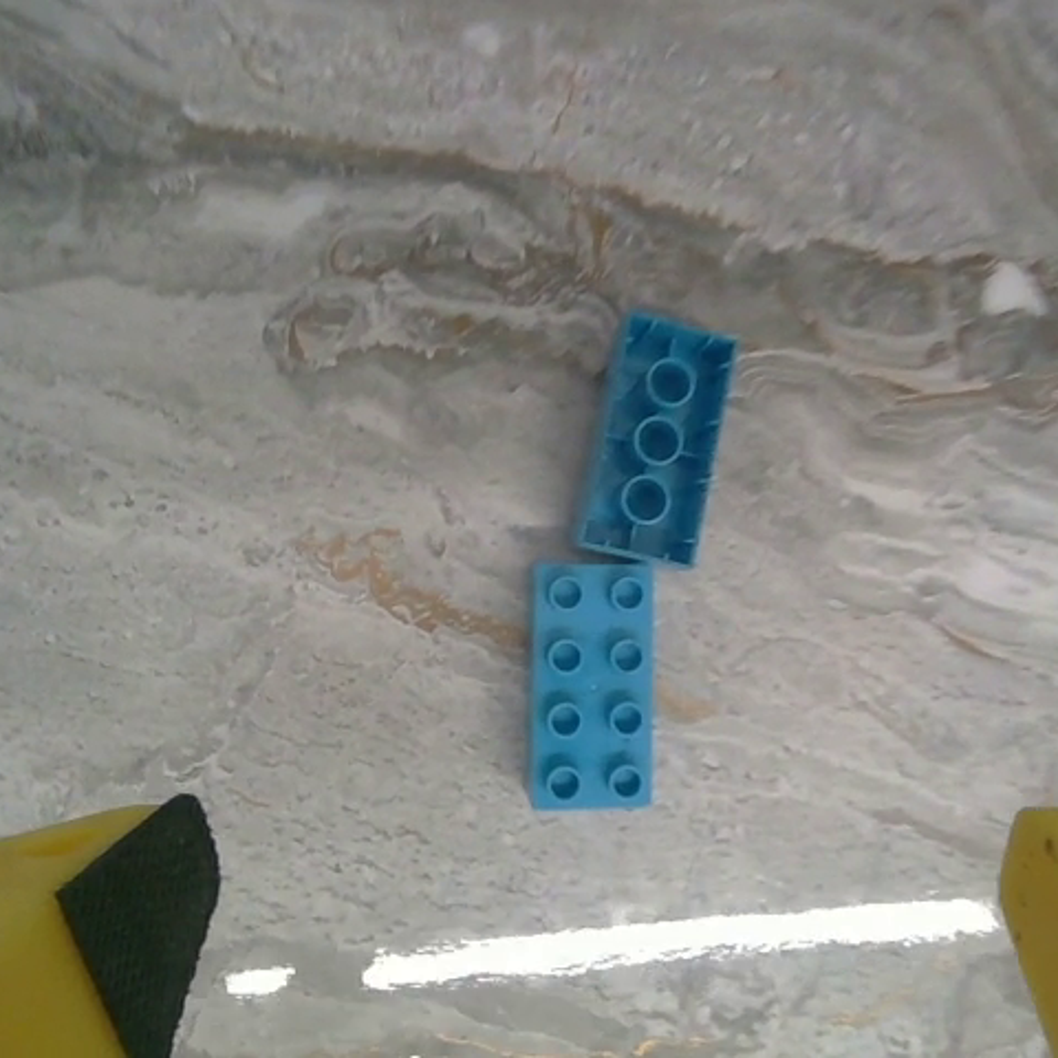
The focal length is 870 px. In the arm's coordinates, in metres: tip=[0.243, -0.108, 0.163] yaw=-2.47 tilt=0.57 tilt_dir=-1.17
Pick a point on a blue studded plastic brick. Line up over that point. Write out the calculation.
Blue studded plastic brick: pixel (594, 660)
Going straight down, the gripper lands at: (508, 712)
Gap right in the image ≈ 0.021 m
Gap up in the image ≈ 0.015 m
Image right, in the arm's axes = (cos(yaw), sin(yaw)) = (cos(-2.47), sin(-2.47)) = (-0.783, -0.622)
Image up, in the arm's axes = (-sin(yaw), cos(yaw)) = (0.622, -0.783)
Move = gap right * image right + gap up * image up = 0.021 * (-0.783, -0.622) + 0.015 * (0.622, -0.783) = (-0.007, -0.025) m
Target = tip + move = (0.243, -0.108) + (-0.007, -0.025) = (0.236, -0.133) m
Distance to move = sqrt((-0.007)^2 + (-0.025)^2) = 0.026 m
Already lined up (within 0.02 m)? 0.026 >= 0.02, so no
